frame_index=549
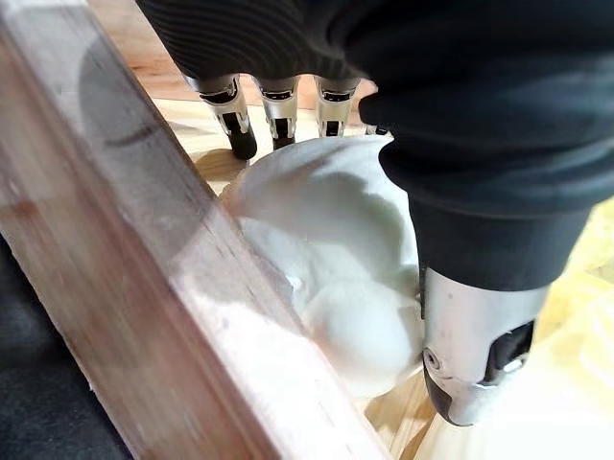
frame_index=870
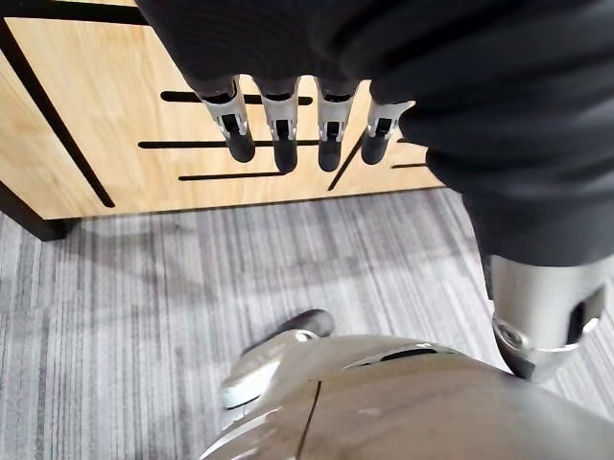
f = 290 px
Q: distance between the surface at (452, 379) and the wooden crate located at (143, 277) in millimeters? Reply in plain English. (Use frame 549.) Somewhere around 78 mm.
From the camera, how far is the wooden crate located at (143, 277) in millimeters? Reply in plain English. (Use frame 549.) 62 mm or so.
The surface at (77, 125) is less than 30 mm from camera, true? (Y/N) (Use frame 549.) N
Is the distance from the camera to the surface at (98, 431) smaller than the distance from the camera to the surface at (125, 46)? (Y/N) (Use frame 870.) N
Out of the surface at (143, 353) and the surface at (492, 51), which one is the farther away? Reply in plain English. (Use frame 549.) That's the surface at (143, 353).
